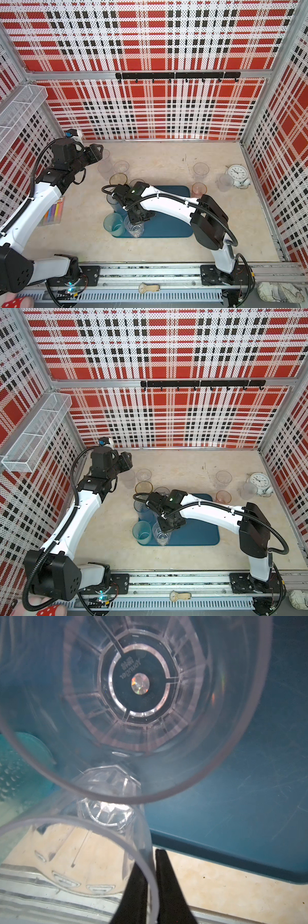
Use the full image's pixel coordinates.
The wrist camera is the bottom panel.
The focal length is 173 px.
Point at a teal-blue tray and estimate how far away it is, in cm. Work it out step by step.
Position in the image: (275, 775)
Opposite edges: (270, 661), (270, 877)
Size in the image = 877 - 661 = 216 px
Physical size: about 21.2 cm
Distance = focal length * physical size / size in the image = 173 * 21.2 / 216 = 17.0 cm
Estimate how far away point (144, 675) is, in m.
0.131
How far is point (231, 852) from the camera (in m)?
0.194
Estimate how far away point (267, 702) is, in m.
0.139
